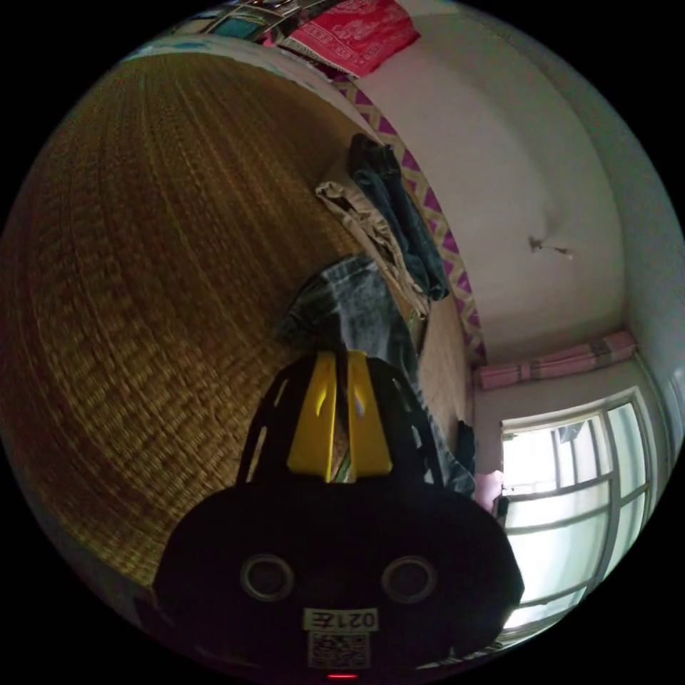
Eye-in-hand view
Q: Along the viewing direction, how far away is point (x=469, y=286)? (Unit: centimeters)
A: 168.9 centimeters
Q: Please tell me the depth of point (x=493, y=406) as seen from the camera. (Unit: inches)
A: 65.1 inches
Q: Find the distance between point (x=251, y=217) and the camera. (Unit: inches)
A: 6.2 inches
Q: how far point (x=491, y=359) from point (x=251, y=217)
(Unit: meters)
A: 2.514 meters
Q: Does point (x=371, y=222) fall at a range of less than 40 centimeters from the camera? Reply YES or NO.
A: YES
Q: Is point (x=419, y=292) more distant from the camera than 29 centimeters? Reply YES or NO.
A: YES
